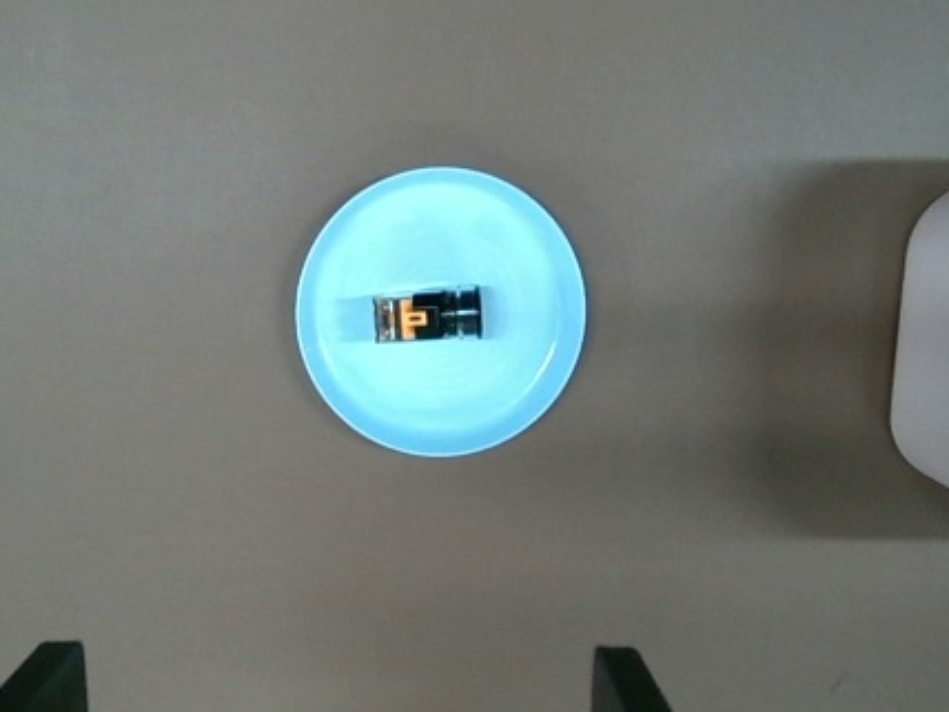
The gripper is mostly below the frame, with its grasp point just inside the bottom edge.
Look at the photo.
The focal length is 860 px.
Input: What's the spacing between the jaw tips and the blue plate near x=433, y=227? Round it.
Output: 17 inches
